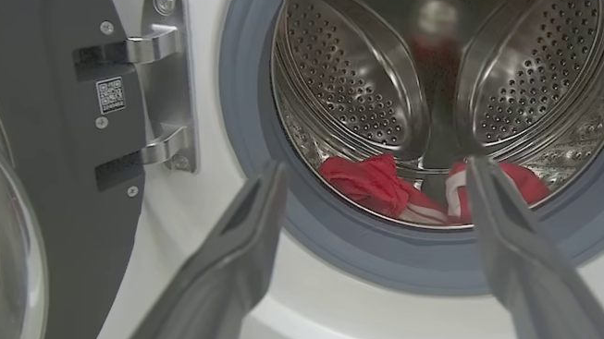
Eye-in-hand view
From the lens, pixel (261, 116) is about 371 mm away.
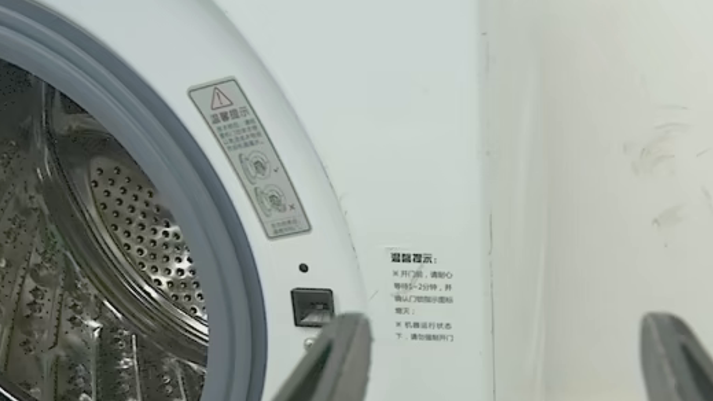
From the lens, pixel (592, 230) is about 902 mm away.
